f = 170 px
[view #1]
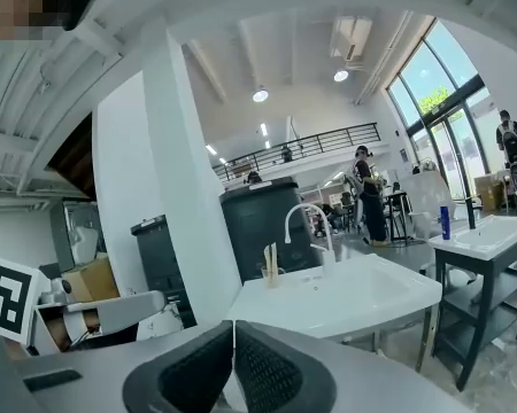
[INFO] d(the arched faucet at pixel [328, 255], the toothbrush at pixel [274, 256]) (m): 0.256
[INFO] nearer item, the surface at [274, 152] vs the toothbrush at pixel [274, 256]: toothbrush at pixel [274, 256]
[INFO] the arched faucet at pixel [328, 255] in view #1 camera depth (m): 0.758
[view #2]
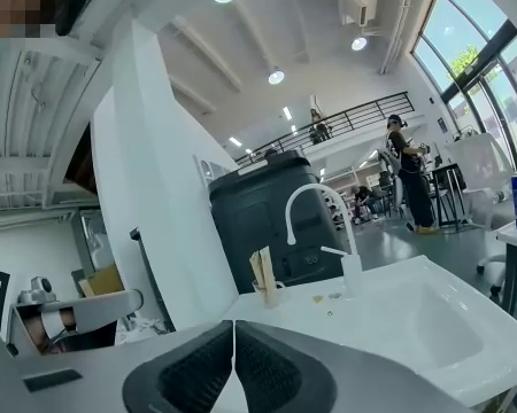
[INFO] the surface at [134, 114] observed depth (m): 0.597
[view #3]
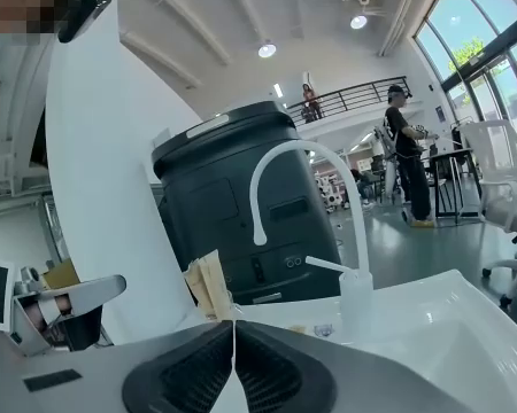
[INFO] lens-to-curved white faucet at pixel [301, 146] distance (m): 0.277
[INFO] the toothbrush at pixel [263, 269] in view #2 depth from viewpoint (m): 0.518
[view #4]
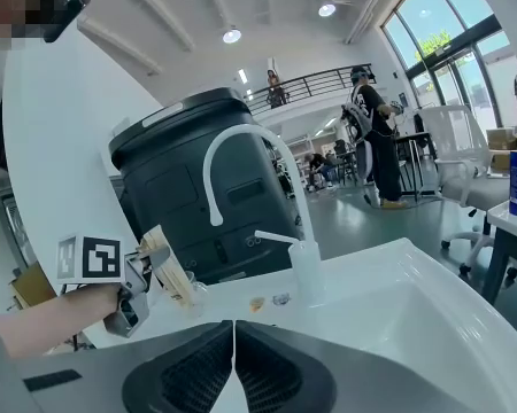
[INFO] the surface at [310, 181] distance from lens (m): 4.468
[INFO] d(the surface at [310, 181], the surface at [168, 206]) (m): 4.324
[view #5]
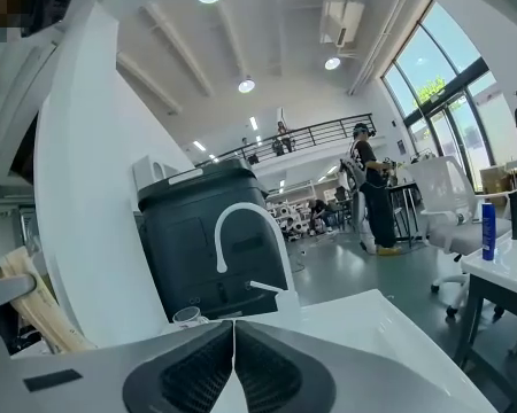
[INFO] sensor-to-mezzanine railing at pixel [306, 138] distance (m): 5.536
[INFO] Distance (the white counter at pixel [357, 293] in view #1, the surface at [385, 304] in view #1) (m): 0.138
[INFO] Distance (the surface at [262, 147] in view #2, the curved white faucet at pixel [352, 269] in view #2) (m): 5.815
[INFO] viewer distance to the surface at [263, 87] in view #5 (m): 5.203
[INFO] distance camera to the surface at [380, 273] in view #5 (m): 1.699
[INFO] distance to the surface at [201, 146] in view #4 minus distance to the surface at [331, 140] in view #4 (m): -4.360
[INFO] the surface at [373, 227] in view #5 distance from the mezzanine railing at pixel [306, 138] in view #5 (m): 4.211
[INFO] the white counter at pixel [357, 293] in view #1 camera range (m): 0.519
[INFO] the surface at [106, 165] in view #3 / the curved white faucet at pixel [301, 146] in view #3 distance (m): 0.480
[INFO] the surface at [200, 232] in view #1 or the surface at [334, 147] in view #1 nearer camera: surface at [200, 232] in view #1
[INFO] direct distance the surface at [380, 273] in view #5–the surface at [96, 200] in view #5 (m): 2.427
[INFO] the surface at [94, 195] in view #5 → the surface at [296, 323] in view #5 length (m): 0.694
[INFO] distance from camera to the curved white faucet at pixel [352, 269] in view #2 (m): 0.460
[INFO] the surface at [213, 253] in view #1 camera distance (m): 0.715
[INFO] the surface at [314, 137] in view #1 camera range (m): 5.885
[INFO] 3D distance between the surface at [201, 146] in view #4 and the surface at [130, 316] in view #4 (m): 0.486
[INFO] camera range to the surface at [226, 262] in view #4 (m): 0.553
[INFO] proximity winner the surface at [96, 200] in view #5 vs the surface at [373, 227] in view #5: surface at [96, 200] in view #5
